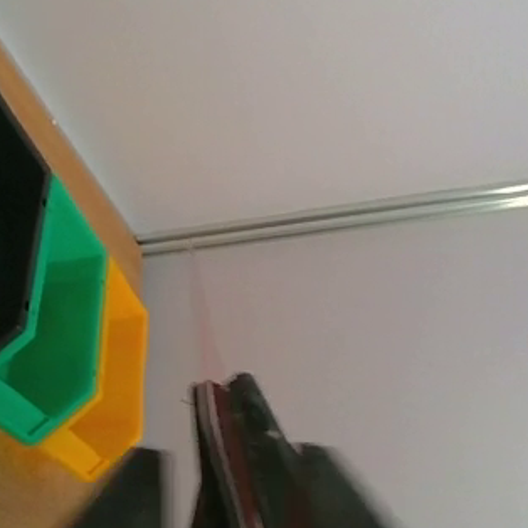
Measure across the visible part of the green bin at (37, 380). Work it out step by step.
Real size ≈ 18.3 cm
Edges: (3, 430), (96, 239)
Size in the image = sqrt((96 - 3)^2 + (430 - 239)^2) = 212 px
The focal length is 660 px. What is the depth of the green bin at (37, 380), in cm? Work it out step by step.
Distance = focal length * real size / size in the image = 660 * 18.3 / 212 = 57.0 cm
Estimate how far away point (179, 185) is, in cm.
89.7
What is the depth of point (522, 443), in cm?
77.9
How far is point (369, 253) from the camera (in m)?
0.944
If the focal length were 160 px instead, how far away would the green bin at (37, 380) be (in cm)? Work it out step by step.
Distance = focal length * real size / size in the image = 160 * 18.3 / 212 = 13.8 cm
